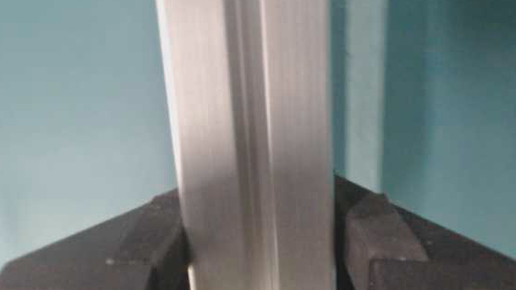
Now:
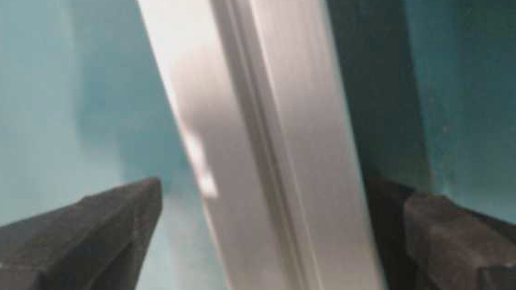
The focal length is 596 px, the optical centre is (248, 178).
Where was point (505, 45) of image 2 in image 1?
out of view
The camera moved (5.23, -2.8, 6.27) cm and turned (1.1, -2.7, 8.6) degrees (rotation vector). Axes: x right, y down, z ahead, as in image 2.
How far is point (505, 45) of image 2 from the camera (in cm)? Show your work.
Match in image 1: out of view, so can't triangulate
Depth by eye ≈ 14.5 cm
